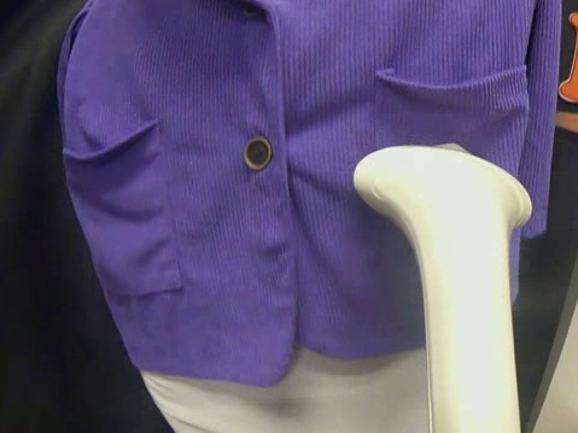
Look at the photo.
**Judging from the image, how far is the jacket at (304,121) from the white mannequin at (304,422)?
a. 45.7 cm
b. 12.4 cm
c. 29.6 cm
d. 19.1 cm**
c

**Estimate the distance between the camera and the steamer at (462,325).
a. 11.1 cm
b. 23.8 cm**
a

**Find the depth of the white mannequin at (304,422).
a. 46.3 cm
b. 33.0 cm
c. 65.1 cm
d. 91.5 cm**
b

